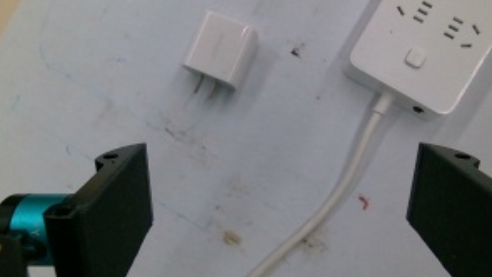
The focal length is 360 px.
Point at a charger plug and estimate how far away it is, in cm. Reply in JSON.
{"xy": [220, 42], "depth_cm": 28.4}
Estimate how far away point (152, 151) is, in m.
0.311
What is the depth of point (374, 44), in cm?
26.7
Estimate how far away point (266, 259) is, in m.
0.296
